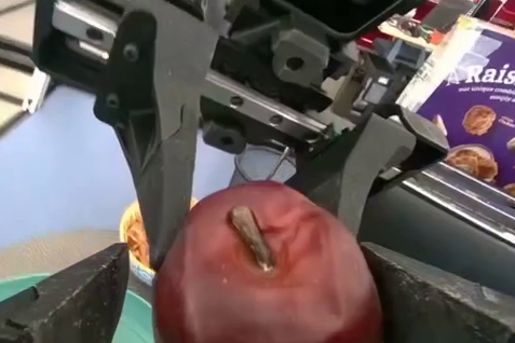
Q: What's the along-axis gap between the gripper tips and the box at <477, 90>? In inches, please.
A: 11.5 inches more.
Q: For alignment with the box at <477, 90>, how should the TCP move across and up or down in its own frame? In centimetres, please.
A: Move 28.1 centimetres to the right and 3.3 centimetres up.
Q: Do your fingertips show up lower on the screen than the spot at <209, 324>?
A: No.
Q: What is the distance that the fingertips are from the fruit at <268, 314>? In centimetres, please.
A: It's 3.4 centimetres.
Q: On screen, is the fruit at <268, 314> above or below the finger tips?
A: The fruit at <268, 314> appears below the finger tips in the image.
